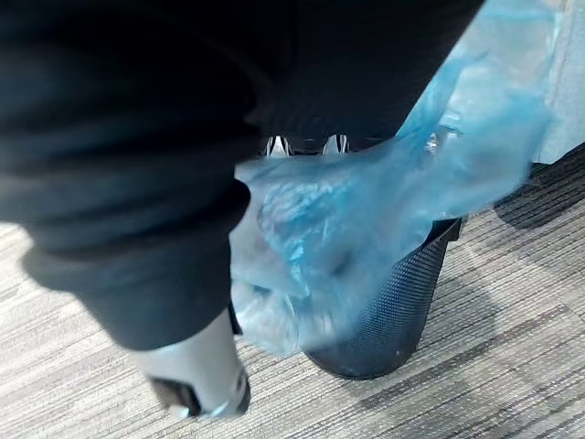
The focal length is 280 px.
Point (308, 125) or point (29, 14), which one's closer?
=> point (29, 14)
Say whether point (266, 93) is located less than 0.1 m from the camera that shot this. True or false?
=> true
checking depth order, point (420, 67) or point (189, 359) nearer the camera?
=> point (420, 67)
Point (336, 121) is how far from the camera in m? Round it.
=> 0.08 m
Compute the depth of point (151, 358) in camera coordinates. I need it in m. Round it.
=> 0.10 m
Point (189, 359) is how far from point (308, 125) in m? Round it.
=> 0.09 m
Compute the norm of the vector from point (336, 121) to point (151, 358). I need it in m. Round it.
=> 0.10 m
